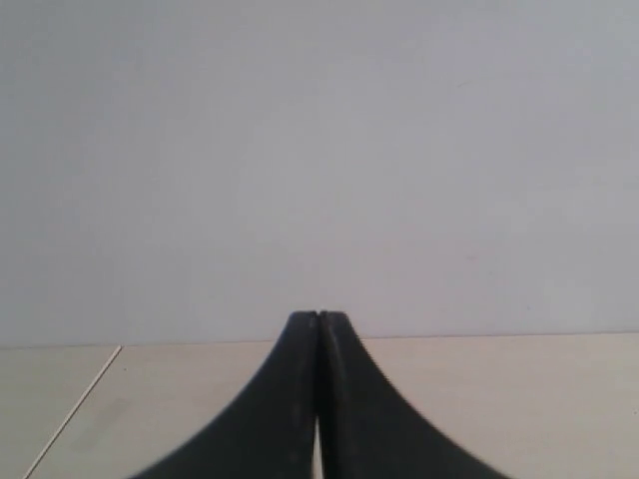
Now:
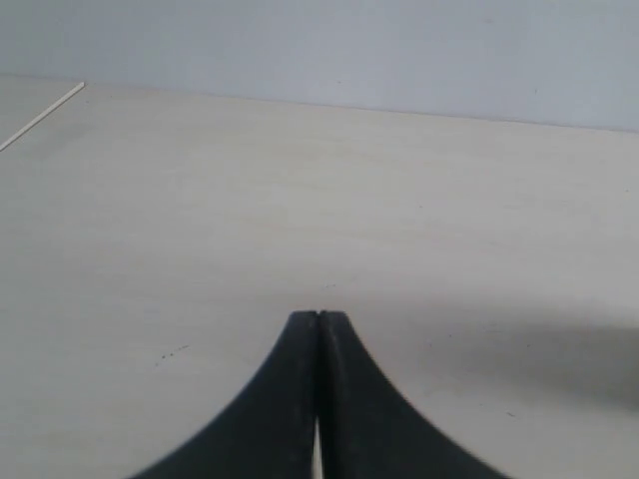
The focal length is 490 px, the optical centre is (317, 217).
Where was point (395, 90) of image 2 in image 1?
[401, 321]
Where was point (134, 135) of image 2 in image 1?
[170, 408]
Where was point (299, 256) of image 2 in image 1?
out of view
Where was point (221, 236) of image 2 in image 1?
out of view
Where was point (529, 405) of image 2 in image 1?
out of view
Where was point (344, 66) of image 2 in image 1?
[352, 307]
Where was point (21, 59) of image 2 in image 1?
[67, 335]
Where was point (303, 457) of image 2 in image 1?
on the gripper
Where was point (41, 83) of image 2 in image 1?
[84, 354]
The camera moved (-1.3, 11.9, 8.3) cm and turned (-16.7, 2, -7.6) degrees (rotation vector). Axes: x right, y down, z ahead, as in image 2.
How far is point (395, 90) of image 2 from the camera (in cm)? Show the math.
In image 1: (401, 321)
Lens distortion: small
Without the rotation = (401, 321) rotated by (16.7, -2, 7.6) degrees = (377, 186)
Parallax in y = 186 - 90 = 96 px
Pixels from centre = 186 - 217 = -31 px
Depth = (focal length * move down - pixels from centre * move ahead) / parallax = (490 * 11.9 - (-31) * 8.3) / 96 = (5831 - (-257.3)) / 96 = 6088.3 / 96 = 63.4 cm
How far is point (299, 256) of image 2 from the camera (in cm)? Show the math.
In image 1: out of view, so can't triangulate
Depth by eye: about 40.5 cm
